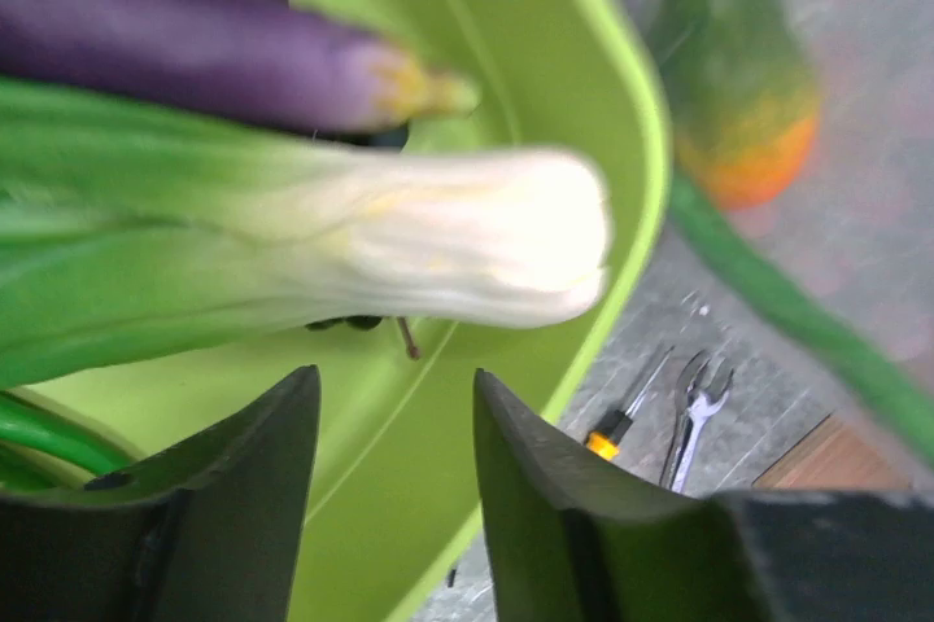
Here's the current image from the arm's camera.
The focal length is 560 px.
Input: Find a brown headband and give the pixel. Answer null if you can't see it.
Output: null
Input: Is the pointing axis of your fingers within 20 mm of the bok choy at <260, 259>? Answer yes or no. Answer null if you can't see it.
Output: no
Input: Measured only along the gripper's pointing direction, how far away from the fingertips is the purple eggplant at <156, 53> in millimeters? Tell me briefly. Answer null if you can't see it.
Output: Still 58 mm.
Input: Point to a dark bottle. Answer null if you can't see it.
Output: null
